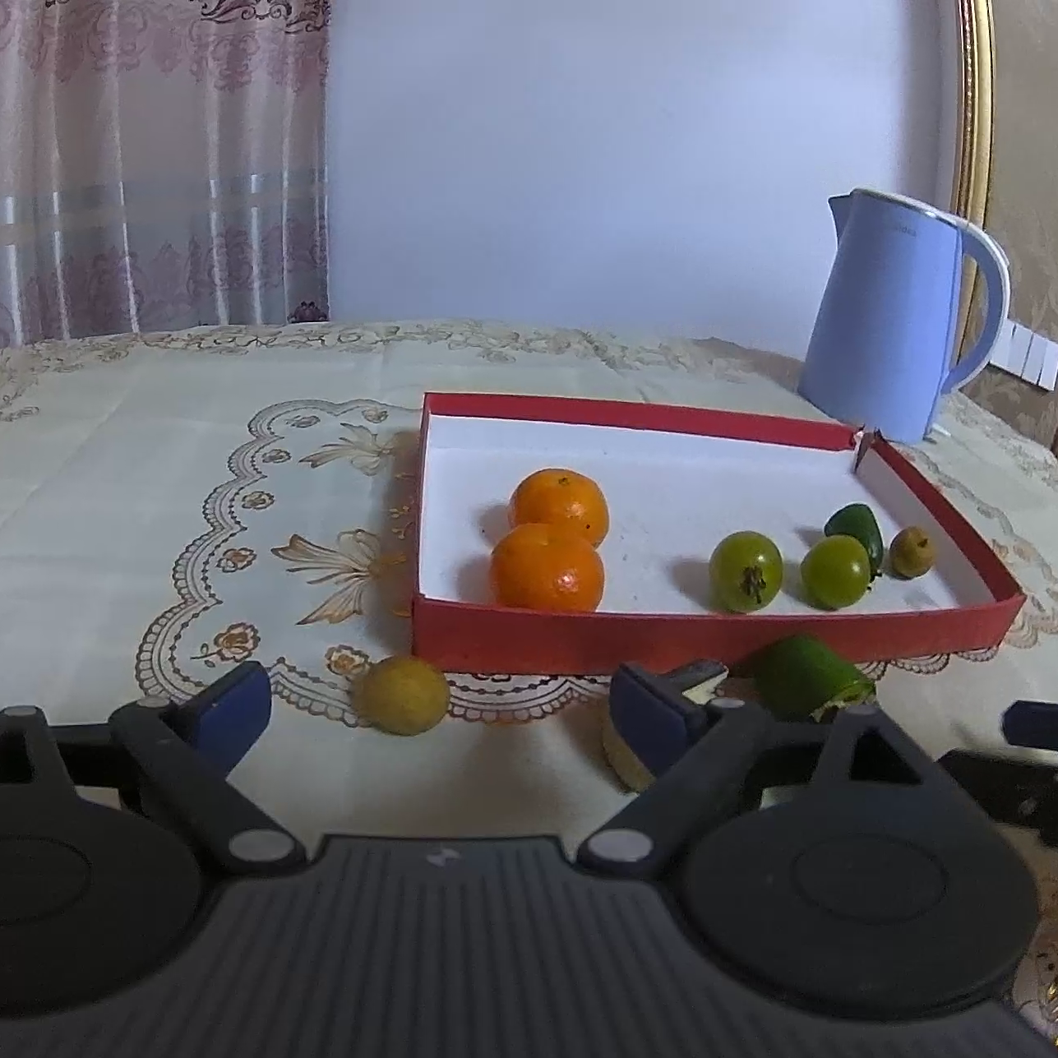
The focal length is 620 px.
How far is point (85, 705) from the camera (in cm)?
18.2
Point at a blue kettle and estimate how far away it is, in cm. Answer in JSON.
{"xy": [876, 369], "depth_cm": 44.6}
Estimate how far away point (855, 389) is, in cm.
46.5
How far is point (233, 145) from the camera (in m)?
0.95
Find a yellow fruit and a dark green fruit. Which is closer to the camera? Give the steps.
Yellow fruit: pixel (401, 695), depth ≈ 17.9 cm
Dark green fruit: pixel (853, 521), depth ≈ 26.7 cm
Compare the depths: 17.9 < 26.7
Closer to the camera: yellow fruit
